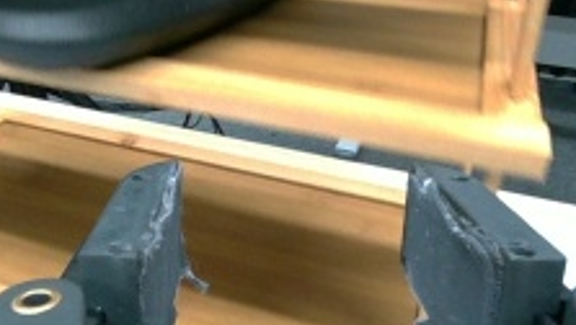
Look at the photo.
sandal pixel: sandal not visible
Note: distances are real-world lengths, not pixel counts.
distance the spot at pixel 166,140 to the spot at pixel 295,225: 166 millimetres
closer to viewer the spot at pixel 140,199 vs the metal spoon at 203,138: metal spoon not found
